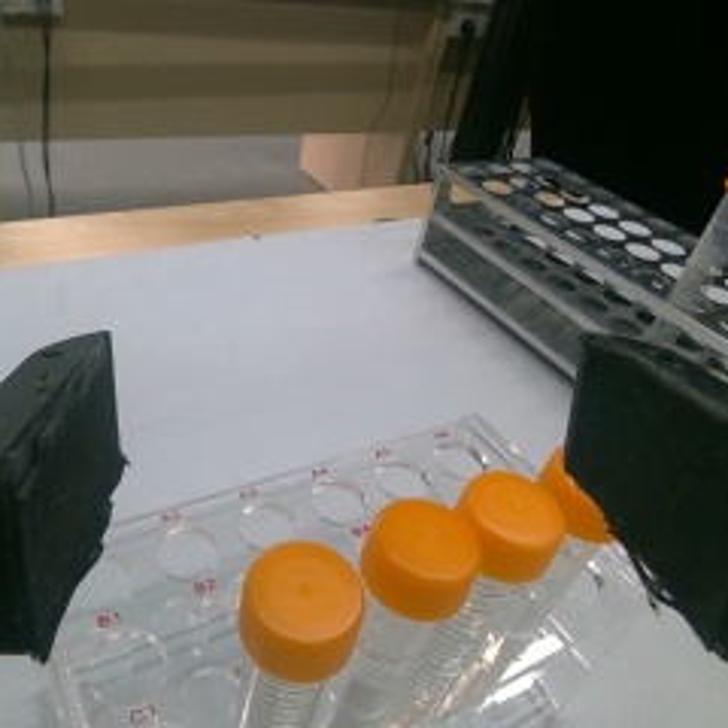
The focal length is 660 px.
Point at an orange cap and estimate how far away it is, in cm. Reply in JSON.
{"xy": [301, 596], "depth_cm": 10.9}
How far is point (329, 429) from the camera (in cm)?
32.4
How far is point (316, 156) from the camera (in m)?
2.454
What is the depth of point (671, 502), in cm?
8.0
